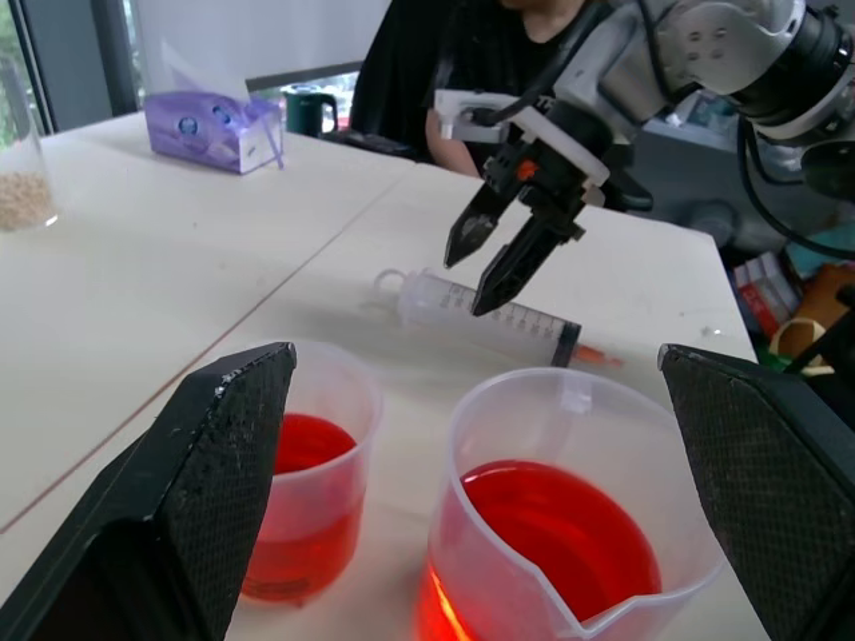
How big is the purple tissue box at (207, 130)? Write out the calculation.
True span: about 15.6 cm
Opposite edges: (147, 123), (282, 140)
Span in pixels = sqrt((282 - 147)^2 + (140 - 123)^2) = 136 px
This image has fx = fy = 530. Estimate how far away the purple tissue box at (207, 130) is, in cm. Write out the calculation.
Depth = focal length * true span / span in pixels = 530 * 15.6 / 136 = 60.8 cm
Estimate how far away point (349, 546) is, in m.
0.234
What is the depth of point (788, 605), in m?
0.064
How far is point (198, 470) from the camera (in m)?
0.063
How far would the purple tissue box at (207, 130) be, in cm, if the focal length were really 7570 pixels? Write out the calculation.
Depth = focal length * true span / span in pixels = 7570 * 15.6 / 136 = 868.3 cm
